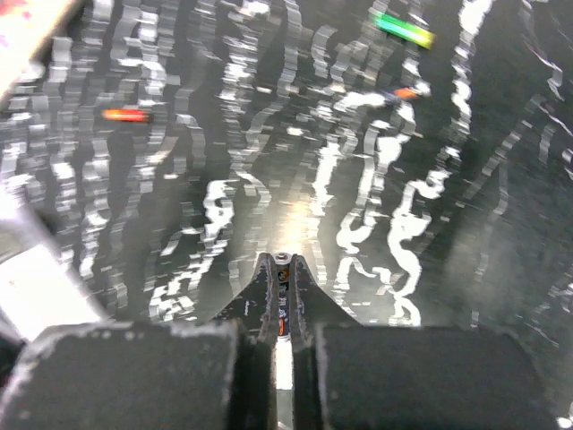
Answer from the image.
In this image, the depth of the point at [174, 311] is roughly 35.1 cm.
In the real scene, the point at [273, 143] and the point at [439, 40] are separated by 14.9 cm, point to point.
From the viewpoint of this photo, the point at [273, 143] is 30.6 cm away.
